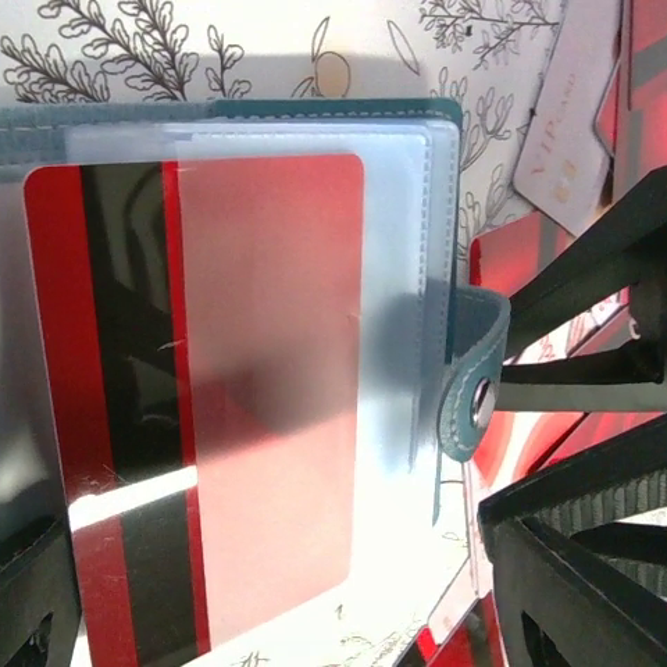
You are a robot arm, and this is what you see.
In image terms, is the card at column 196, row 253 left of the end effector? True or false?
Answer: true
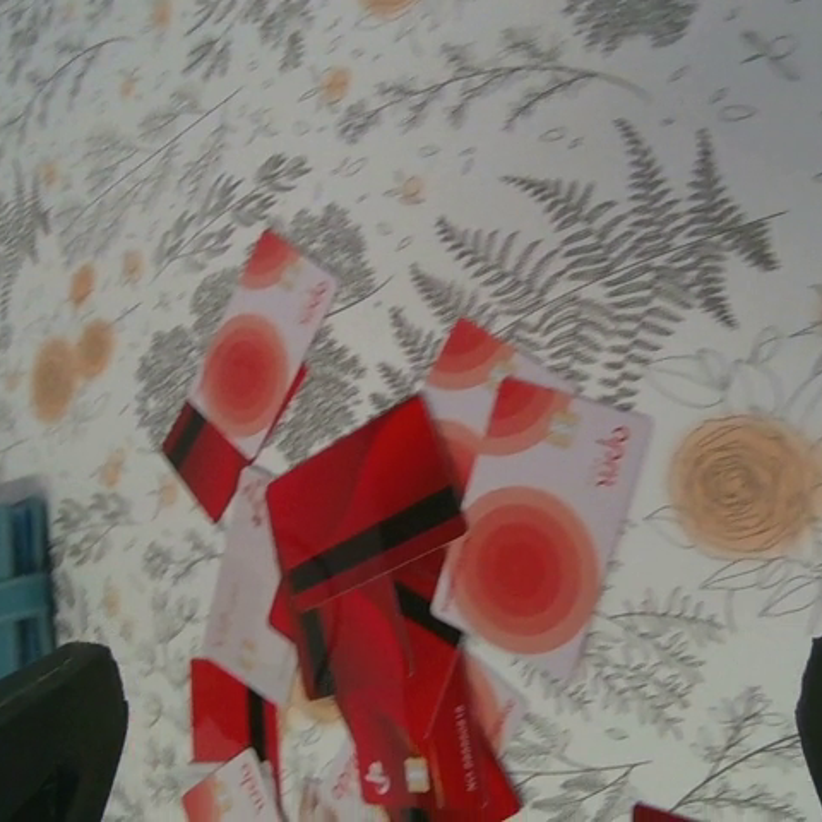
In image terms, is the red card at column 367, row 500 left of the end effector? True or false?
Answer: true
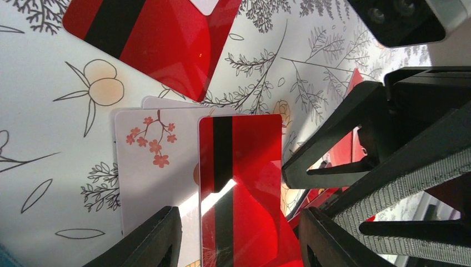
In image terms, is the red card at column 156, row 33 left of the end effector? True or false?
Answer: true
